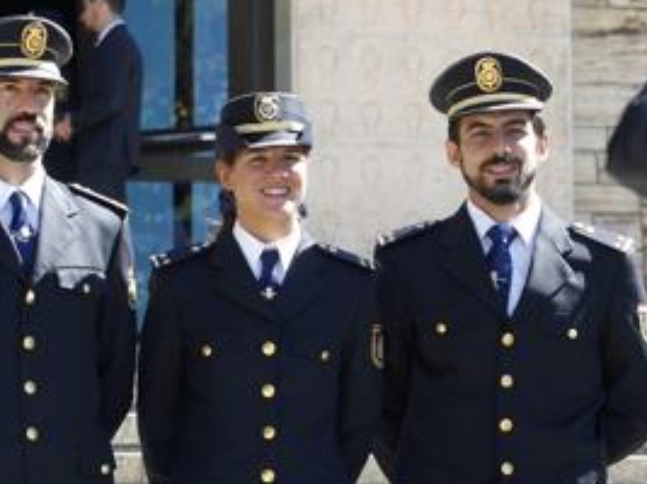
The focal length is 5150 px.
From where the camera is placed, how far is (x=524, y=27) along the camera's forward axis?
24.2 meters

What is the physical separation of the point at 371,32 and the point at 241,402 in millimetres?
12101

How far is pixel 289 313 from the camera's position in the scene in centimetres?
1211

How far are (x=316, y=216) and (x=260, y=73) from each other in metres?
0.71

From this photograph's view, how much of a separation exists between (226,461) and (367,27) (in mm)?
12210

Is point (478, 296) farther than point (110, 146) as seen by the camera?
No

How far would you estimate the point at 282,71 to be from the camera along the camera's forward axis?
79.1ft

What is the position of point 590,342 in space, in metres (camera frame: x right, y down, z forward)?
(0.64, 0.24, 12.27)

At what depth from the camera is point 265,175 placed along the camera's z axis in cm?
1236

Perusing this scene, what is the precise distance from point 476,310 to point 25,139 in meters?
1.14

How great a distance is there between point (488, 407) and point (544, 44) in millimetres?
12302

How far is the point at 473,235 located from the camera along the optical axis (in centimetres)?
1235

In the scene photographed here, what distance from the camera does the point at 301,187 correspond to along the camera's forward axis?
40.4 ft

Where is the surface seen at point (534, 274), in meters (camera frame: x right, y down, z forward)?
(0.50, 0.08, 12.25)

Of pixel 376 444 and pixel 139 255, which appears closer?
pixel 376 444

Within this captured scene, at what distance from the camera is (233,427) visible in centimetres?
1190

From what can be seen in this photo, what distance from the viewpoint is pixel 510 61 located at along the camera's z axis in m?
12.5

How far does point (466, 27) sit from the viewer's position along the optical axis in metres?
24.1

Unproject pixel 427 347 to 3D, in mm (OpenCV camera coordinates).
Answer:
(247, 250, 12208)

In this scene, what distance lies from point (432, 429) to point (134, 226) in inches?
474

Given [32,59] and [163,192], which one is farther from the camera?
[163,192]
